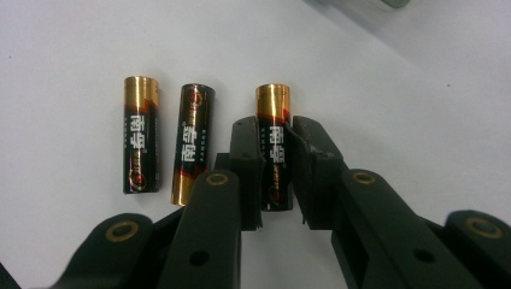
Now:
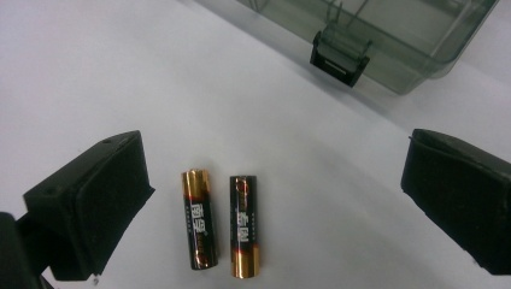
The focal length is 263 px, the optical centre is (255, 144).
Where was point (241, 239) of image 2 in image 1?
[185, 158]
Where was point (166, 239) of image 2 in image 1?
[102, 161]
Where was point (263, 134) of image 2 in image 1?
[229, 46]
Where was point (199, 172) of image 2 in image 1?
[147, 80]
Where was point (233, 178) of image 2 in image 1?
[184, 87]
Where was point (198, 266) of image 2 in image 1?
[130, 189]
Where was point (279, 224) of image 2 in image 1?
hidden
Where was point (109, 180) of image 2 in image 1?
on the gripper
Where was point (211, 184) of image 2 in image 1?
[160, 99]
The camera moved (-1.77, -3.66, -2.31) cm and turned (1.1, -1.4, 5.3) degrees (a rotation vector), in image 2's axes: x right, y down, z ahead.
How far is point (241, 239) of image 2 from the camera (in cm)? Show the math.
Match in image 1: (185, 158)
Lens distortion: small
Without the rotation = (185, 158) rotated by (-1.1, 1.4, -5.3) degrees = (194, 169)
Parallax in y = 169 - 239 = -70 px
Pixels from centre = 169 - 144 = 25 px
Depth = (focal length * move down - pixels from centre * move ahead) / parallax = (263 * (-3.66) - 25 * (-2.31)) / (-70) = (-962.58 - (-57.75)) / (-70) = -904.83 / (-70) = 12.9 cm
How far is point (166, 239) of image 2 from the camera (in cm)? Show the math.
Match in image 1: (102, 161)
Lens distortion: small
Without the rotation = (102, 161) rotated by (-1.1, 1.4, -5.3) degrees = (113, 179)
Parallax in y = 179 - 239 = -60 px
Pixels from centre = 179 - 144 = 35 px
Depth = (focal length * move down - pixels from centre * move ahead) / parallax = (263 * (-3.66) - 35 * (-2.31)) / (-60) = (-962.58 - (-80.85)) / (-60) = -881.73 / (-60) = 14.7 cm
